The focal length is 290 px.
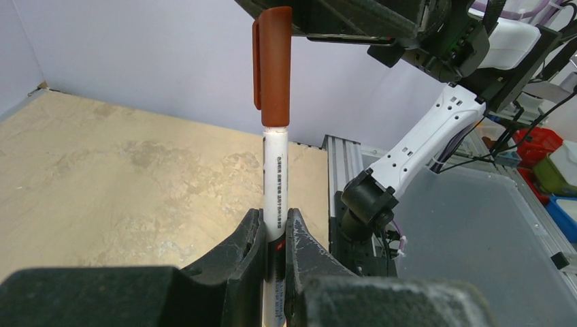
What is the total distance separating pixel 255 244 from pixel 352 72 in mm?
639

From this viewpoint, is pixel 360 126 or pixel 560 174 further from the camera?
pixel 560 174

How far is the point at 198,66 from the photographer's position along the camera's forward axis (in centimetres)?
68.5

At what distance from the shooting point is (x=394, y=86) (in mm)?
686

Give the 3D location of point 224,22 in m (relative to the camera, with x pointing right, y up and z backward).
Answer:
(-0.146, 0.307, -0.624)

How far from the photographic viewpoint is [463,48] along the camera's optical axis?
0.771ft

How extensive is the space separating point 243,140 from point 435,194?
0.495m

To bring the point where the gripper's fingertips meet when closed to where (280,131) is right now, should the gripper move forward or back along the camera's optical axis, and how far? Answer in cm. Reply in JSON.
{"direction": "back", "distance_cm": 3.7}

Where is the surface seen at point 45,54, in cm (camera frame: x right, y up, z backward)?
(-59.2, 26.7, -69.4)

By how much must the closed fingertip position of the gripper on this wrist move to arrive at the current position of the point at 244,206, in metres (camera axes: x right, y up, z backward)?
(-0.088, -0.054, -0.433)

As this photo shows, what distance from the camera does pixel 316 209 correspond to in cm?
61.6

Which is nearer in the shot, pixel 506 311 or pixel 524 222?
pixel 506 311

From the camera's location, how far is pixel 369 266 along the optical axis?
0.529 metres

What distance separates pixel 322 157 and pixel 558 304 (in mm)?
561

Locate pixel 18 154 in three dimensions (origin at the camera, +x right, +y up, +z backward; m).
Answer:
(-0.524, 0.023, -0.554)

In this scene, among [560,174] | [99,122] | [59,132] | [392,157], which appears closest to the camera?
[392,157]

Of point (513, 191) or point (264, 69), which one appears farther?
point (513, 191)

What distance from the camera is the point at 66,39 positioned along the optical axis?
665 millimetres

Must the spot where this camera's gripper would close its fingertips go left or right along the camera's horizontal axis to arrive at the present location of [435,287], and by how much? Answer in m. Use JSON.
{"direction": "right", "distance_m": 0.024}

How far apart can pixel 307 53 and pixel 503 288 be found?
0.624 m

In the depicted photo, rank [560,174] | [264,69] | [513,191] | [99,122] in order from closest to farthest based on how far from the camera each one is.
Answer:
[264,69] → [99,122] → [513,191] → [560,174]

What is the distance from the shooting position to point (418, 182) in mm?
744

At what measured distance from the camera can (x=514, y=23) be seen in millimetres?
335

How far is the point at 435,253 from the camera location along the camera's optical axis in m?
0.594

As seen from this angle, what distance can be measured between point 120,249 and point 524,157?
292.3 cm

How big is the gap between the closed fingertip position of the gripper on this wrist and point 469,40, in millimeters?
210

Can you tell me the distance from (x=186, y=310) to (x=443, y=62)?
27.0cm
